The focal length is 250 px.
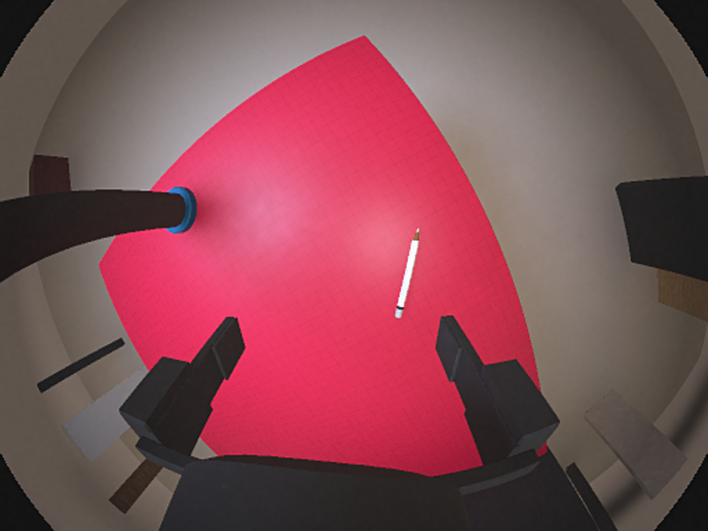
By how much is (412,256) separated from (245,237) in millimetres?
274

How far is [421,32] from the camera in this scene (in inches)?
34.85

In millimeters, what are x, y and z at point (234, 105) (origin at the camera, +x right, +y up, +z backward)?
(-639, 854, -1034)

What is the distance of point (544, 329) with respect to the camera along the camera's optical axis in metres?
1.092

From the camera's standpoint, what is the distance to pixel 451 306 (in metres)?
0.382

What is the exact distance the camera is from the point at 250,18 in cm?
91.8

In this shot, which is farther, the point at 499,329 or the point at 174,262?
the point at 174,262

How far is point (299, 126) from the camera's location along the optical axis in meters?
0.354

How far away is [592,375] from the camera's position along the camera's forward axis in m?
1.109

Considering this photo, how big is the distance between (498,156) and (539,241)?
475mm

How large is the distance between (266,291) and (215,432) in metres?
0.467

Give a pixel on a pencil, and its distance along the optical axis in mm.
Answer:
(407, 275), 369 mm

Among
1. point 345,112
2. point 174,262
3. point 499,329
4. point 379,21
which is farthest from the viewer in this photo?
point 379,21

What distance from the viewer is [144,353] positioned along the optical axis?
1.539ft

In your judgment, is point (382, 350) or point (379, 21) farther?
point (379, 21)

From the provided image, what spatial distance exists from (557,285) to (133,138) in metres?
2.867

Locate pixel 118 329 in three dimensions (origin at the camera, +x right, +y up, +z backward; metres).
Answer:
(-1.984, -0.541, -1.376)

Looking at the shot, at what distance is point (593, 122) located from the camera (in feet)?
2.780
